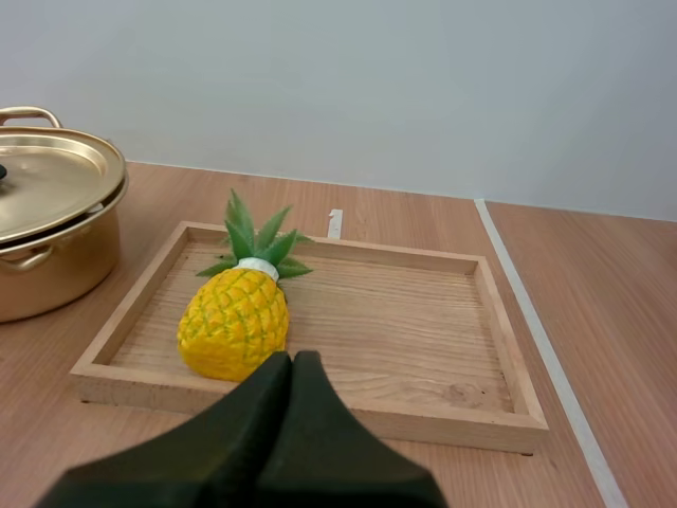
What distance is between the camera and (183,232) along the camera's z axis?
1.099ft

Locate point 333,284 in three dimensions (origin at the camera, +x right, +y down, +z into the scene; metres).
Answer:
(-0.008, 0.021, 0.322)

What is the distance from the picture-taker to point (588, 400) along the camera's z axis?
0.871 feet

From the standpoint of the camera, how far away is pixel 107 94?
433 millimetres

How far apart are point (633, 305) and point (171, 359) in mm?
369

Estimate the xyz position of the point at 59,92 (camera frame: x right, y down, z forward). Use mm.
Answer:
(-303, -177, 434)

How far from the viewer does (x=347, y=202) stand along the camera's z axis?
447 millimetres

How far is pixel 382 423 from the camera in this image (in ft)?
0.736

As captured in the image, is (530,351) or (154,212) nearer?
(530,351)

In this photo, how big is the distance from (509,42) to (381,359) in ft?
1.051

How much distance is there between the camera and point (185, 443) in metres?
0.063

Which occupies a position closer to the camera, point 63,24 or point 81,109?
point 63,24

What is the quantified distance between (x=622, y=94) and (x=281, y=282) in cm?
38.3

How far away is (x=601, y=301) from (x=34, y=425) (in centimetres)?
41.3

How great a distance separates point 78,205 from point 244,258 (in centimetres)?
11.0

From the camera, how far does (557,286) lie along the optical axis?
0.361 meters

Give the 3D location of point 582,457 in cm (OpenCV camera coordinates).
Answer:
(13.7, 11.5, 23.3)

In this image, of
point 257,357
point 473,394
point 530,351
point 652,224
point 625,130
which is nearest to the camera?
point 257,357

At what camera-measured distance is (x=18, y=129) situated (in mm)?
330

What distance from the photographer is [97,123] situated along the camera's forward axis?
453mm

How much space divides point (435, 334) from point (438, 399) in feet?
0.175

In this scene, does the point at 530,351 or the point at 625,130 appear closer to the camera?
the point at 530,351

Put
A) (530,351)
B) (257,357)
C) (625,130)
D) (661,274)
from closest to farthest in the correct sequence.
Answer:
(257,357)
(530,351)
(661,274)
(625,130)
